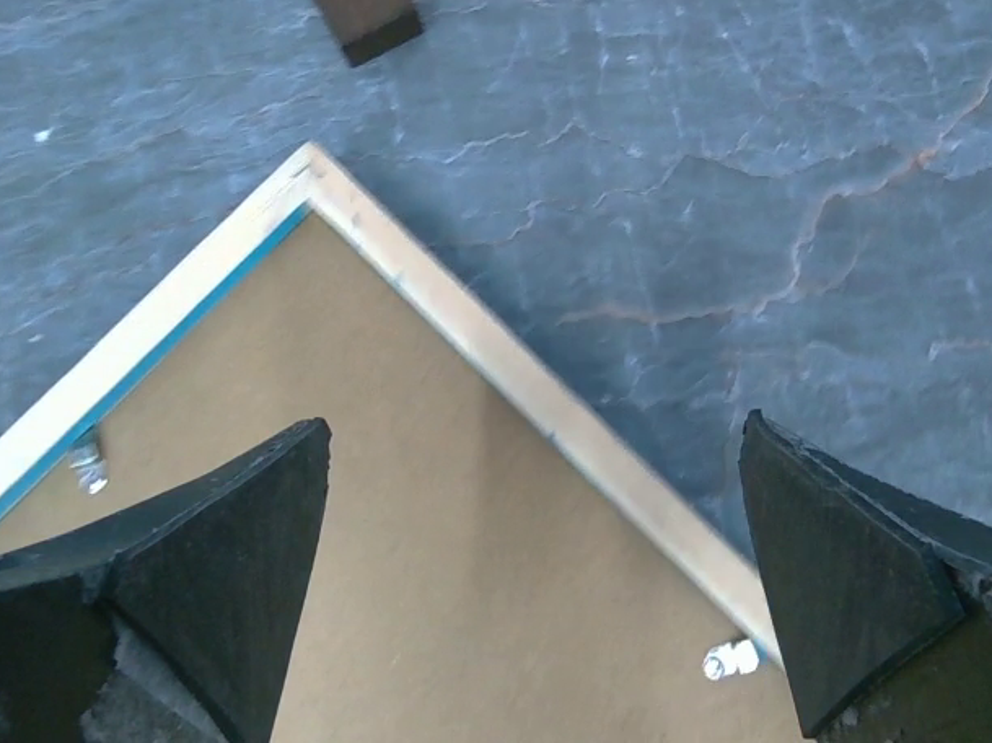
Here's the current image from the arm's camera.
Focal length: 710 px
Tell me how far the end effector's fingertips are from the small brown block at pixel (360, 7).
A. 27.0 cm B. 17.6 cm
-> B. 17.6 cm
